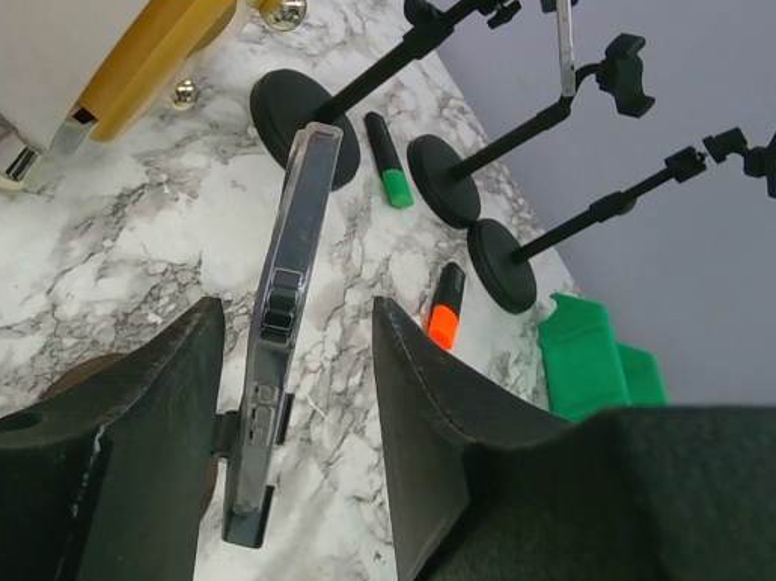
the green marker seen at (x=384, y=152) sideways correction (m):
right 0.06
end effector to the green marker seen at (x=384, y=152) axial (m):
0.34
